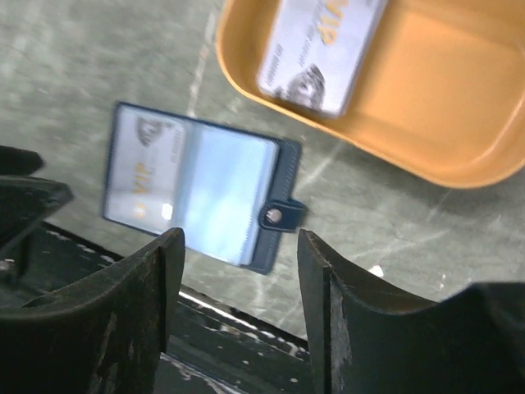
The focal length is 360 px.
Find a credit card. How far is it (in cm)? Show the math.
Position in the image: (323, 29)
Opposite edges: (272, 28), (362, 60)
Span in pixels = √((362 − 272)² + (60 − 28)²) = 96 px
Physical span ≈ 5.9 cm
Distance from the camera = focal length × physical span / span in pixels = 360 × 5.9 / 96 = 22.1 cm
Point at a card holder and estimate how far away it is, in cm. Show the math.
Position in the image: (200, 176)
Opposite edges: (190, 248), (218, 124)
Span in pixels = √((218 − 190)² + (248 − 124)²) = 127 px
Physical span ≈ 9.8 cm
Distance from the camera = focal length × physical span / span in pixels = 360 × 9.8 / 127 = 27.8 cm
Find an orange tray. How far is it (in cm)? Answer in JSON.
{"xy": [471, 77], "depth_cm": 21.7}
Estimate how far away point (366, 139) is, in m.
0.238
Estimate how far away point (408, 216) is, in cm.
24.1
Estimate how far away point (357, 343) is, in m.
0.069
